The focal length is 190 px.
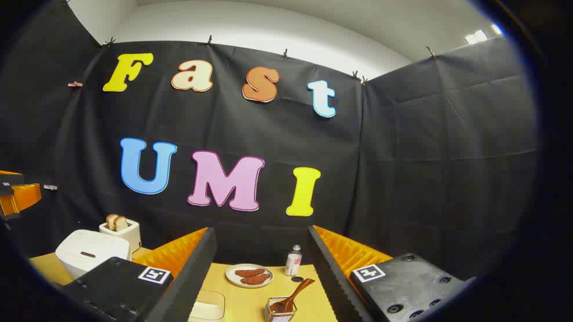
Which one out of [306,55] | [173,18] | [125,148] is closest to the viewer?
[125,148]

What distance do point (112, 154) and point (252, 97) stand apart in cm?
86.7

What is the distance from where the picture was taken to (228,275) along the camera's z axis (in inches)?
25.44

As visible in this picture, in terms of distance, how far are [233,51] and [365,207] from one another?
1.362 meters

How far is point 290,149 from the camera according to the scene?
40.62 inches

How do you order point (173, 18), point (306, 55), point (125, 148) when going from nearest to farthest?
point (125, 148) < point (173, 18) < point (306, 55)

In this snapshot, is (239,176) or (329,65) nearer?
(239,176)

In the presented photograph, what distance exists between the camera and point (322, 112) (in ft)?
3.745

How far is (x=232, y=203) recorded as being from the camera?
89.7 cm

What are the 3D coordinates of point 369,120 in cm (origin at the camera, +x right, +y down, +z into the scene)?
(59.2, -30.5, 118.3)

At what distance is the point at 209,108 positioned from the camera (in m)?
0.897

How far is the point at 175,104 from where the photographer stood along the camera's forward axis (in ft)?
2.663

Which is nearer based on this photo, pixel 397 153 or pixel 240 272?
pixel 240 272

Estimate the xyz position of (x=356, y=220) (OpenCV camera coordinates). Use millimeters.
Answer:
(448, 424, 1063)

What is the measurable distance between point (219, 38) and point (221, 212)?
4.157ft

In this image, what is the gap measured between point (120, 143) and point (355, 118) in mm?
1473

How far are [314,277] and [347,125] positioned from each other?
1.048 metres

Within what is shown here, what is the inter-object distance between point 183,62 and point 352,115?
45.84 inches

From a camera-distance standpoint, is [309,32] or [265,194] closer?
[265,194]

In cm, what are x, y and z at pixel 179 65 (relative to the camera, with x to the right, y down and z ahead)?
(-58.9, -61.4, 79.3)

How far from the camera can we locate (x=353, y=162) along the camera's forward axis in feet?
3.866

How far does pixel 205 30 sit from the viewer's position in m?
0.898

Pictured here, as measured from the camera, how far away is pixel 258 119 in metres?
0.987
